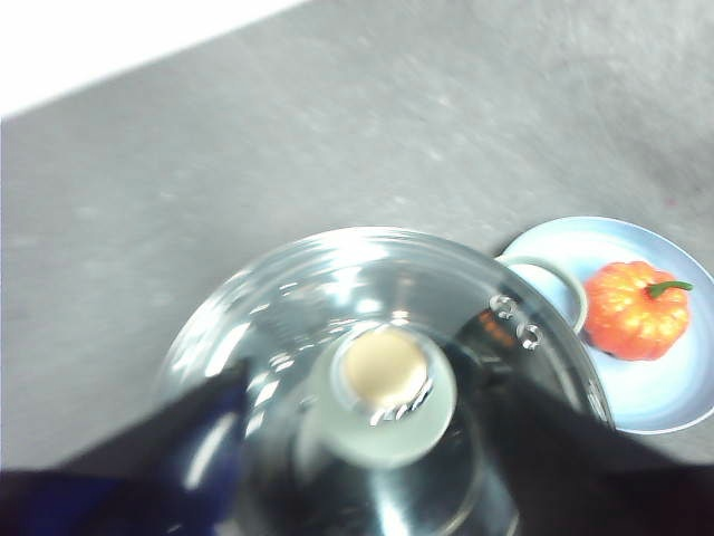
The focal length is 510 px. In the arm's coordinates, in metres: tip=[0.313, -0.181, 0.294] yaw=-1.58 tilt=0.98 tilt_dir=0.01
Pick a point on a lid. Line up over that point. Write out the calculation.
Lid: at (375, 452)
Going straight down, the gripper lands at: (377, 508)
Gap right in the image ≈ 0.000 m
Gap up in the image ≈ 0.012 m
Image right, in the arm's axes = (cos(yaw), sin(yaw)) = (cos(-1.58), sin(-1.58)) = (-0.009, -1.000)
Image up, in the arm's axes = (-sin(yaw), cos(yaw)) = (1.000, -0.009)
Move = gap right × image right + gap up × image up = 0.000 × (-0.009, -1.000) + 0.012 × (1.000, -0.009) = (0.012, 0.000) m
Goal = tip + move = (0.313, -0.181) + (0.012, 0.000) = (0.325, -0.181) m
Distance to move = √(0.012² + 0.000²) = 0.012 m
Already lined up (within 0.02 m)? 0.012 < 0.02, so yes
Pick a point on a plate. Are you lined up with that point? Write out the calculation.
Plate: at (663, 395)
Going straight down, the gripper lands at: (377, 508)
Gap right in the image ≈ 0.229 m
Gap up in the image ≈ 0.098 m
Image right, in the arm's axes = (cos(yaw), sin(yaw)) = (cos(-1.58), sin(-1.58)) = (-0.009, -1.000)
Image up, in the arm's axes = (-sin(yaw), cos(yaw)) = (1.000, -0.009)
Move = gap right × image right + gap up × image up = 0.229 × (-0.009, -1.000) + 0.098 × (1.000, -0.009) = (0.096, -0.230) m
Goal = tip + move = (0.313, -0.181) + (0.096, -0.230) = (0.409, -0.411) m
Distance to move = √(0.096² + (-0.230)²) = 0.249 m
Lined up (within 0.02 m)? 0.249 ≥ 0.02, so no
